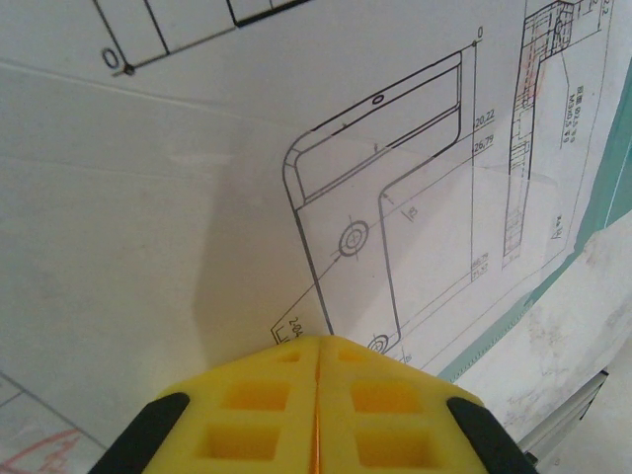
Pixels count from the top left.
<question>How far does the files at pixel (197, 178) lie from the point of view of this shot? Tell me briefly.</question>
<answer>From the viewpoint of this photo, the files at pixel (197, 178) is 2.3in away.</answer>
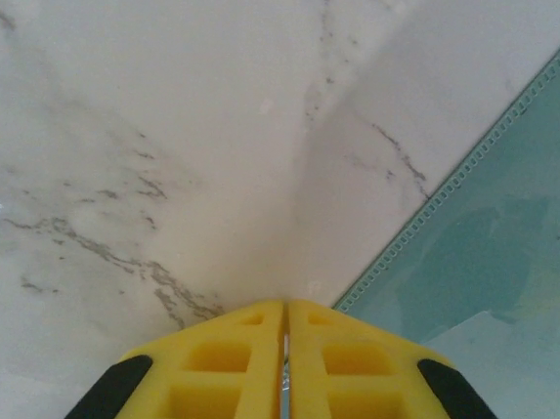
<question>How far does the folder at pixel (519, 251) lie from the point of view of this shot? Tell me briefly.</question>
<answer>From the viewpoint of this photo, the folder at pixel (519, 251) is 4.3in away.</answer>
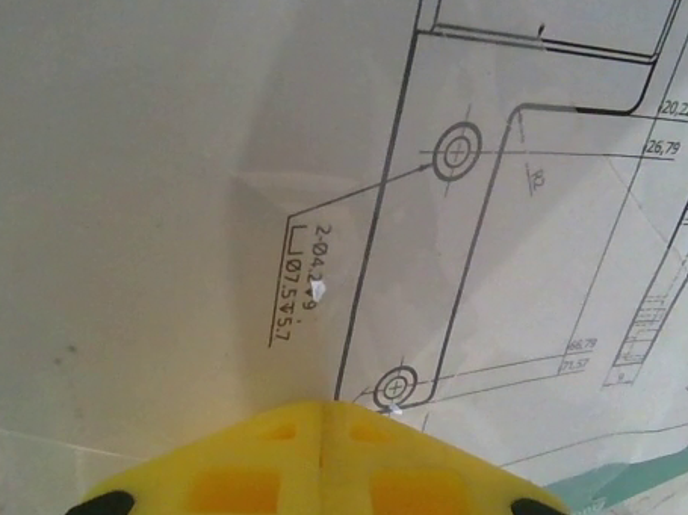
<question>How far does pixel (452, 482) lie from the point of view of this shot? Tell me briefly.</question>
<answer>From the viewpoint of this photo, pixel (452, 482) is 2.7in away.</answer>
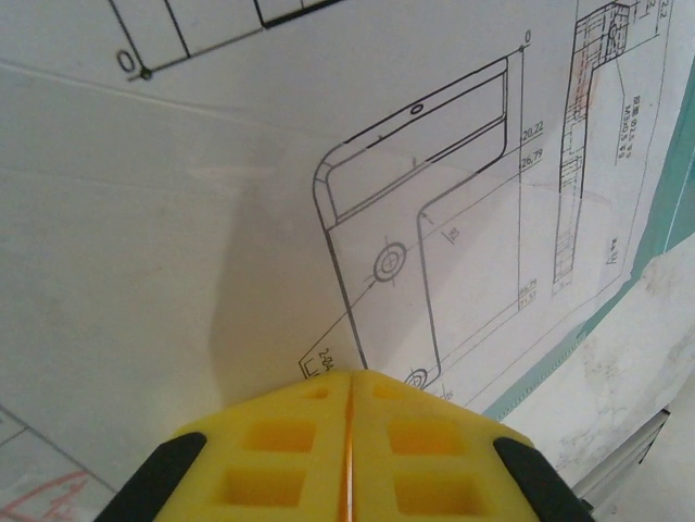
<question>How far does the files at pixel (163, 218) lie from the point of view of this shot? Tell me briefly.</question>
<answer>From the viewpoint of this photo, the files at pixel (163, 218) is 2.2in away.</answer>
